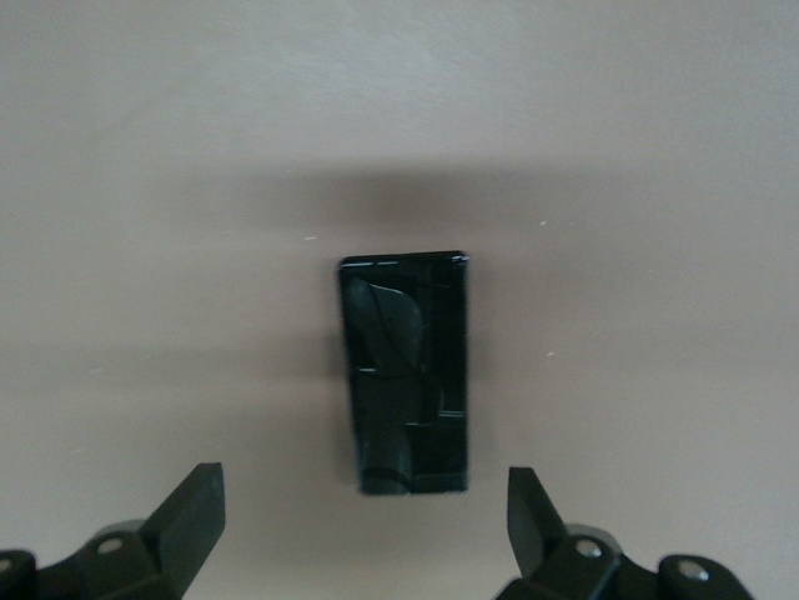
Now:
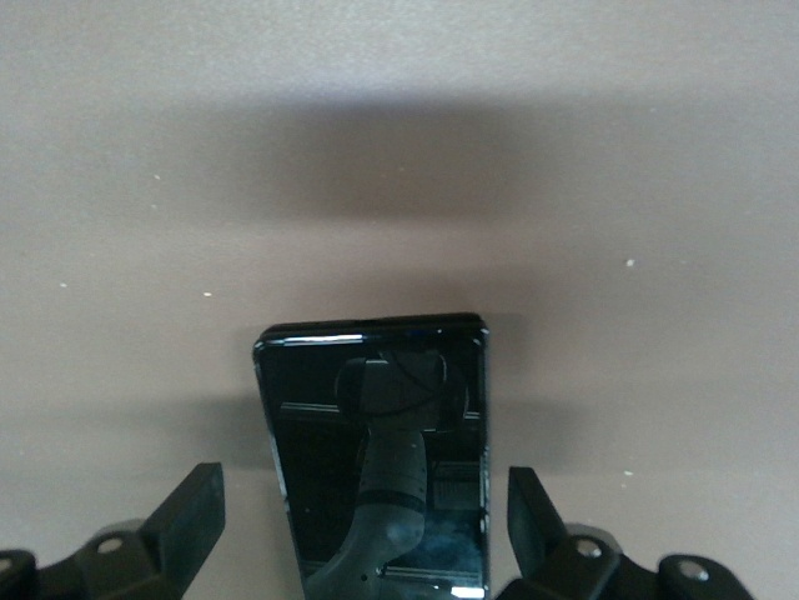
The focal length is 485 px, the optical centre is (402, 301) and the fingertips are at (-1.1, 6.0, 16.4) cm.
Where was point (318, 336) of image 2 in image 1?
[373, 262]
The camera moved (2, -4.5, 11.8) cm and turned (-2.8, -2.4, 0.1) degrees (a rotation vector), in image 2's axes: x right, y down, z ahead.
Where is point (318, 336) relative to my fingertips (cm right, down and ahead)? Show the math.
Same point in image 1: (373, 262)
Lens distortion: small
Without the rotation = (373, 262) rotated by (2.8, 2.4, -0.1) degrees = (393, 238)
Shift in y = 238 − 336 = -98 px
Pixels from centre = 238 − 301 = -63 px
Depth = (focal length × move down − pixels from centre × move ahead) / shift = (485 × (-4.5) − (-63) × 11.8) / (-98) = (-2182.5 − (-743.4)) / (-98) = -1439.1 / (-98) = 14.7 cm
Right of the camera = (x − centre x) × depth / focal length = (318 − 402) × 14.7 / 485 = -2.5 cm
Down from the camera = (y − centre y) × depth / focal length = (336 − 301) × 14.7 / 485 = 1.1 cm
Offset = (right, down, depth) − fingertips = (-2.5, 1.1, 14.7) − (-1.1, 6.0, 16.4) = (-1.4, -4.9, -1.7) cm
Between the fingers? no
